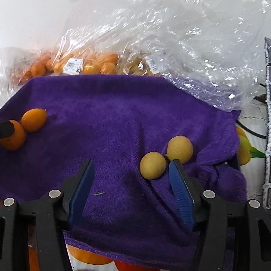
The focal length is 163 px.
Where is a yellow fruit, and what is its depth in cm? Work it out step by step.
Position in the image: (153, 165)
Edges: (144, 178), (159, 153)
Apparent size = √((159 − 144)² + (178 − 153)²) = 29 px
Actual size ≈ 2.6 cm
Depth = focal length × actual size ÷ apparent size = 163 × 2.6 ÷ 29 = 14.6 cm
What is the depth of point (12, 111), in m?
0.226
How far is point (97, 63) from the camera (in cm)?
29.6
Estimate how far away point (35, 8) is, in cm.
33.1
